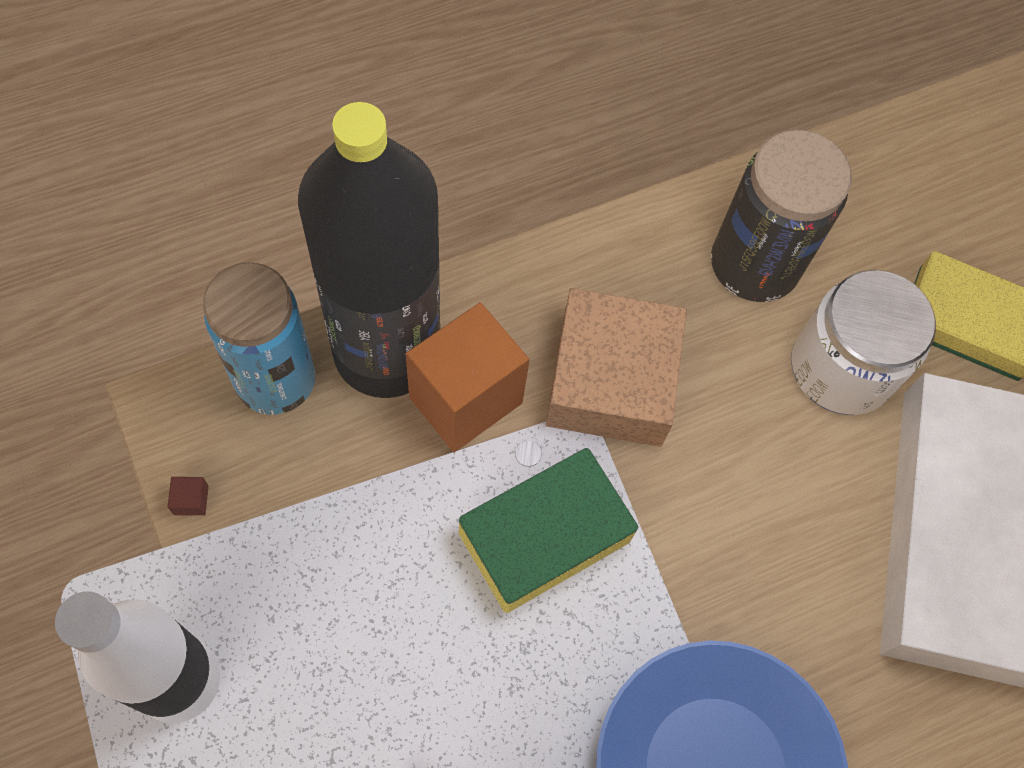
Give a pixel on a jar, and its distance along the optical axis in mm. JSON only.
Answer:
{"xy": [780, 214], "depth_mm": 847}

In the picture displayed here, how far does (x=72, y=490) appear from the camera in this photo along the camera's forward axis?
1.548 metres

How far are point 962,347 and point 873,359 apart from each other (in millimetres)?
144

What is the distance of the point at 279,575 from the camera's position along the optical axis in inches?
33.84

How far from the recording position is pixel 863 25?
1.919m

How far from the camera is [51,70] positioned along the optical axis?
5.915 ft

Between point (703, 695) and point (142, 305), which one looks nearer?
point (703, 695)

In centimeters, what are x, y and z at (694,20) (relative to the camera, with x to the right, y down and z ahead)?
(30.3, -60.4, 190.5)

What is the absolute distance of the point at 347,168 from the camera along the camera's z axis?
0.667 metres

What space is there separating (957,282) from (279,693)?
0.633 meters

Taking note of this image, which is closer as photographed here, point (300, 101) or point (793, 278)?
point (793, 278)

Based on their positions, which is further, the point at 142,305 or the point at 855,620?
the point at 142,305

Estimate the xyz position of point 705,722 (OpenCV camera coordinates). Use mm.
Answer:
(140, 245, 831)

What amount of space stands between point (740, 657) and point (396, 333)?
13.46 inches

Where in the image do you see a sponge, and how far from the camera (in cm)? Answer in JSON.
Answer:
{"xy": [546, 529], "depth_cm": 84.2}

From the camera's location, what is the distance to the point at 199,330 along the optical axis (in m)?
1.647

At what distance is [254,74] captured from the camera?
182.0cm

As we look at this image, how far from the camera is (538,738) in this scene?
2.705ft

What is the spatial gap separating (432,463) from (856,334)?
0.337m
